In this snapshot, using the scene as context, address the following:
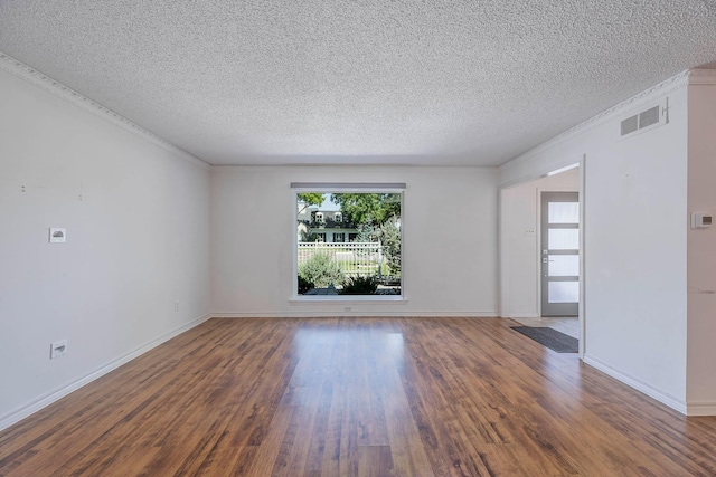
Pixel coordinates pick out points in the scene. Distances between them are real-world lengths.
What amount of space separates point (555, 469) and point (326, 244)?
4.67m

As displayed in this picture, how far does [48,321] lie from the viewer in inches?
100.0

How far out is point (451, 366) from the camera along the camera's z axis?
3301 mm

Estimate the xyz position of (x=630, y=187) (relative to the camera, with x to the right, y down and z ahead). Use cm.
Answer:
(234, -44, 289)

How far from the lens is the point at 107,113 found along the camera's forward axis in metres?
3.15

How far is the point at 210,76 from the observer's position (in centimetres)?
244

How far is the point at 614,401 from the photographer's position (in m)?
2.58

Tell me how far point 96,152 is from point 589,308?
495cm

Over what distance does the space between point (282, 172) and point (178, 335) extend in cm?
281

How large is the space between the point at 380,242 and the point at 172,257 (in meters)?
3.33

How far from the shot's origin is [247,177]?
5469 millimetres

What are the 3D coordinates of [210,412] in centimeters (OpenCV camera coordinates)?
(-105, 125, 241)

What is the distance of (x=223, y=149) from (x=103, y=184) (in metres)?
1.57

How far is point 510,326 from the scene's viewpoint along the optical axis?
484cm

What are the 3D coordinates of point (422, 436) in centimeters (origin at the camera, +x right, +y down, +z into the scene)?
(40, 124, 211)

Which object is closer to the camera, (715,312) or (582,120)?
(715,312)

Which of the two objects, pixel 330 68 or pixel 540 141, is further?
pixel 540 141

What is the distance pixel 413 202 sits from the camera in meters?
5.51

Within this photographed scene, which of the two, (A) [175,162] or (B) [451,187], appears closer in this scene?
(A) [175,162]

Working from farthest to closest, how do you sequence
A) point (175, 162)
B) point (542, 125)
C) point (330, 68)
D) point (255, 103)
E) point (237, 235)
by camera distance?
point (237, 235)
point (175, 162)
point (542, 125)
point (255, 103)
point (330, 68)

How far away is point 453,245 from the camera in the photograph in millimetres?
5512

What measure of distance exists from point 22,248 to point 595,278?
15.7 feet

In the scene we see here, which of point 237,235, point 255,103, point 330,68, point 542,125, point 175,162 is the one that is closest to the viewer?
point 330,68
